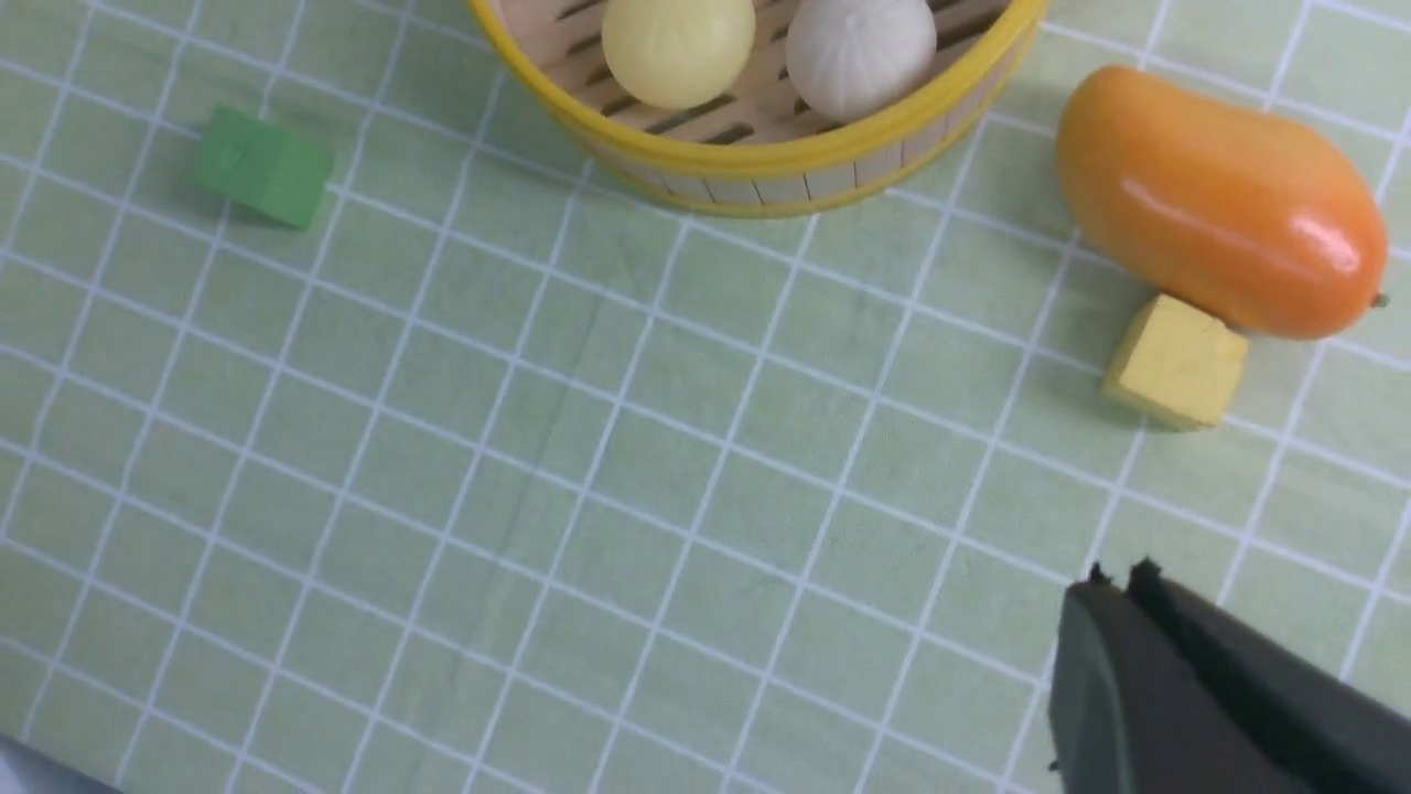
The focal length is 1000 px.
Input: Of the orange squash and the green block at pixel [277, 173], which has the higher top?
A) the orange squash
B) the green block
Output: A
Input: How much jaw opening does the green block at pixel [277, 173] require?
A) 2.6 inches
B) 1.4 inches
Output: B
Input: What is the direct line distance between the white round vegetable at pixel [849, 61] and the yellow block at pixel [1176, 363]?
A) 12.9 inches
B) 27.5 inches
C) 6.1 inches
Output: C
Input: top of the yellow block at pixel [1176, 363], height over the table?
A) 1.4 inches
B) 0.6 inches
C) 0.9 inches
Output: A
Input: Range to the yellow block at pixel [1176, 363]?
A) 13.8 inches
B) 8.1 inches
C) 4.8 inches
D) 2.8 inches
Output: A
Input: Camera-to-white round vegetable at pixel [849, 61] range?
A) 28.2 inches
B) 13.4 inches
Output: B
